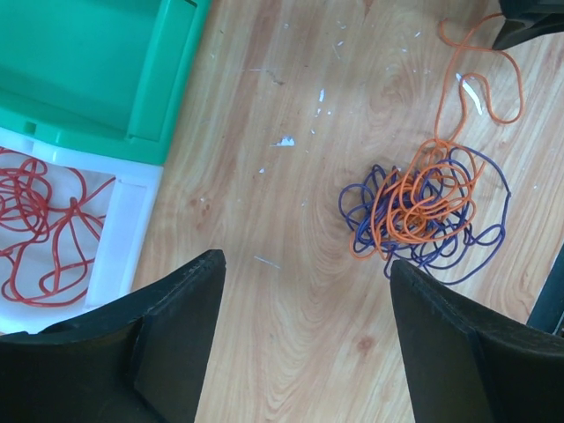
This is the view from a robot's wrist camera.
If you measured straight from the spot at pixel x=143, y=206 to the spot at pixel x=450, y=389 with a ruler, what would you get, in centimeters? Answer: ~23.2 centimeters
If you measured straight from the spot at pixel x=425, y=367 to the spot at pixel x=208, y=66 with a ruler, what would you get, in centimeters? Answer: ~25.1 centimeters
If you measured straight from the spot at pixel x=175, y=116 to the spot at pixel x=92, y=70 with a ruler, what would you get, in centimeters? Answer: ~8.2 centimeters
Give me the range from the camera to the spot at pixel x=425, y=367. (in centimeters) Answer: ~10.0 centimeters
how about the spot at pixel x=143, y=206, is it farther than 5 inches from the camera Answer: Yes
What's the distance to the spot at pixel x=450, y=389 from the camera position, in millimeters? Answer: ~82 millimeters
